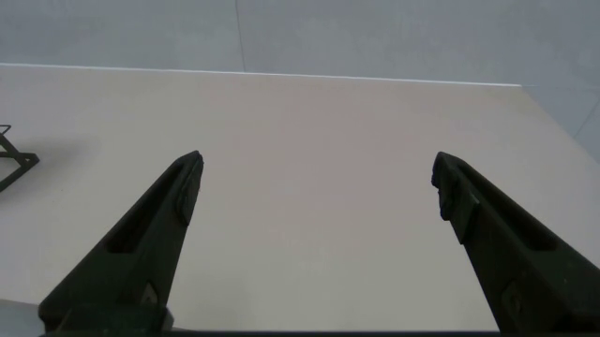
From the camera, how far is point (20, 302)? No need to be exact. About 31 cm
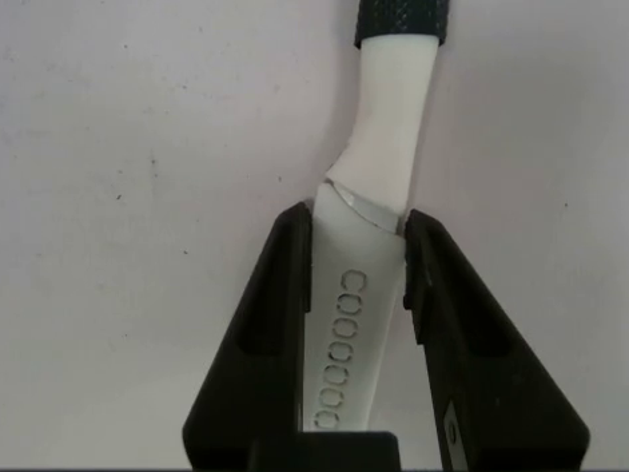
From the camera, how far is point (533, 84)? No need to be exact. About 10 cm
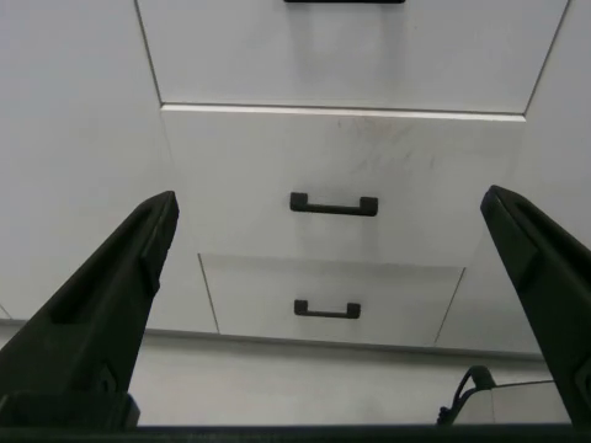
From the camera, how far is point (533, 222)? No need to be exact. About 11 cm
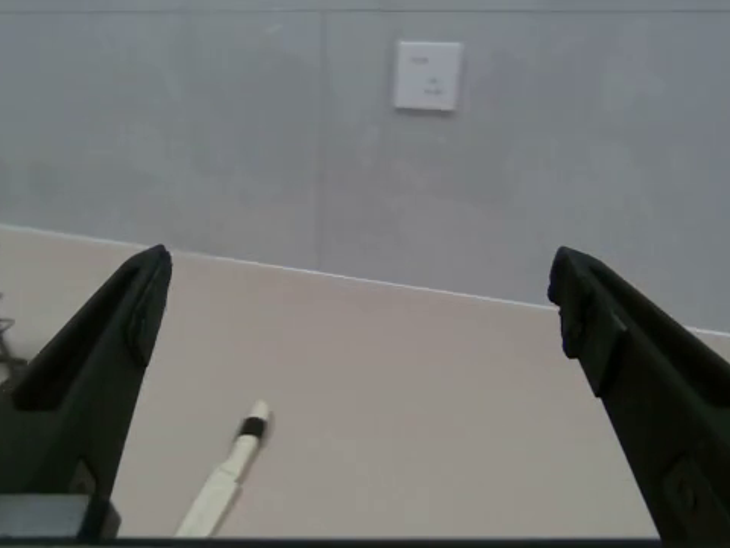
From the camera, how far is point (578, 285)? No need to be exact. About 11 cm
